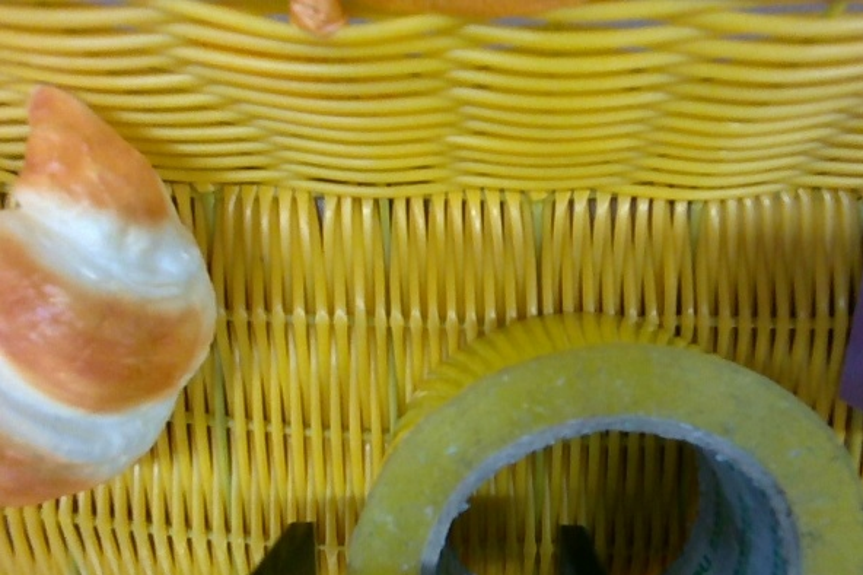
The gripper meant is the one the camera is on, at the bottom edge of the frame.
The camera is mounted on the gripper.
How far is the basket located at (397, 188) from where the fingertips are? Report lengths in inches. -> 4.2
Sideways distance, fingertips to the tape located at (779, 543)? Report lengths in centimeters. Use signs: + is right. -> 7.9
